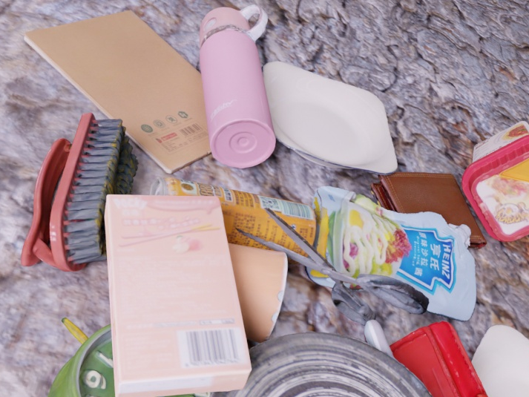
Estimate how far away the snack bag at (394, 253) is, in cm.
69.3
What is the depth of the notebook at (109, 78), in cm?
71.5
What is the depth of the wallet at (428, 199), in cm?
78.6
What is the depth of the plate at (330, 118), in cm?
78.8
